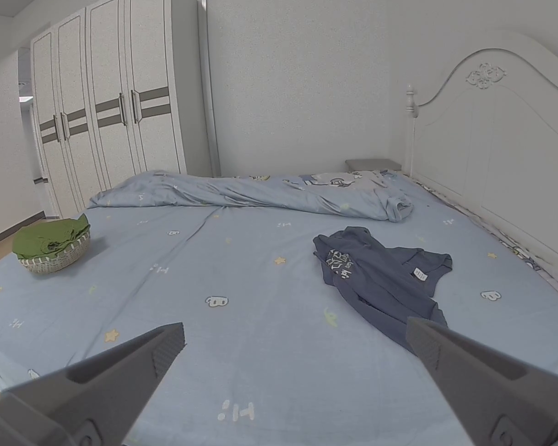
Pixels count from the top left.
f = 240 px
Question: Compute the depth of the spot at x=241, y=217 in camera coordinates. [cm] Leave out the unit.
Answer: 94.2

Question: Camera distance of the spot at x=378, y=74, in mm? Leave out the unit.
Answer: 1673

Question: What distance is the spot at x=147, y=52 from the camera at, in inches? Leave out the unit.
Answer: 50.7

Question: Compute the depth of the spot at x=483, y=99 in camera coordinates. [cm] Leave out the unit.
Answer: 64.5

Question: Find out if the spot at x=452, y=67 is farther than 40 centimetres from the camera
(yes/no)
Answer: yes

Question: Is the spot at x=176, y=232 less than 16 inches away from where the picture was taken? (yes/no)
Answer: no

